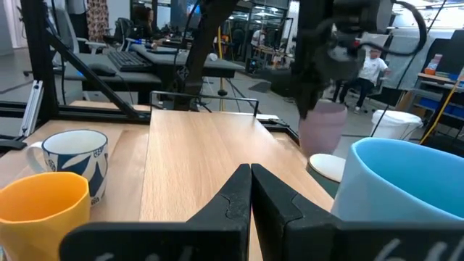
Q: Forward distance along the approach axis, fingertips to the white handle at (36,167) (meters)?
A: 0.217m
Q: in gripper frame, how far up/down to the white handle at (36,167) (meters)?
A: down: 0.118m
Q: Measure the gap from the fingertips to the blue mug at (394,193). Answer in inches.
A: 2.5in
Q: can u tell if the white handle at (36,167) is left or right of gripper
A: left
